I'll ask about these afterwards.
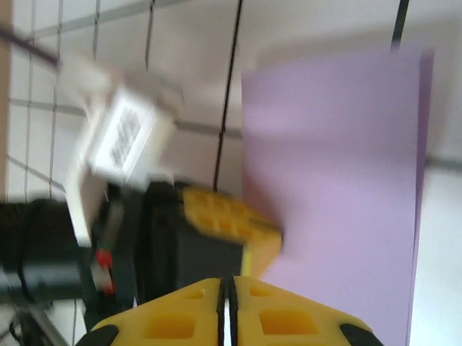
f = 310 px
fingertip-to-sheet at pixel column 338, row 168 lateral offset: 6 cm right
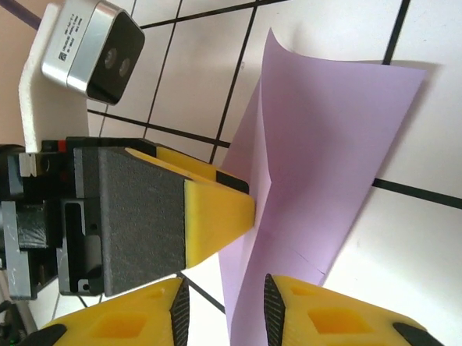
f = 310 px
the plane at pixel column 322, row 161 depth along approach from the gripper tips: 8 cm
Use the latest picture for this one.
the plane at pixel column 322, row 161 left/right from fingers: 5 cm right
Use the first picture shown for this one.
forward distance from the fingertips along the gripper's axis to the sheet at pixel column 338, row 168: 8 cm
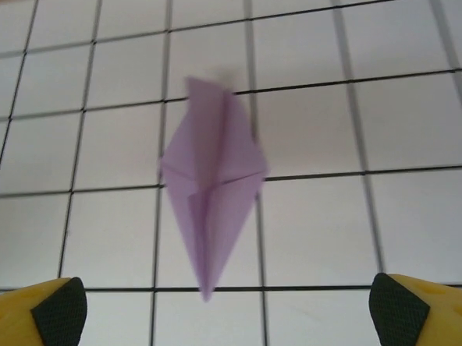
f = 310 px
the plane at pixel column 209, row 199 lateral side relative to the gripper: left
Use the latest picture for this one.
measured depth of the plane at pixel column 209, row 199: 29 cm
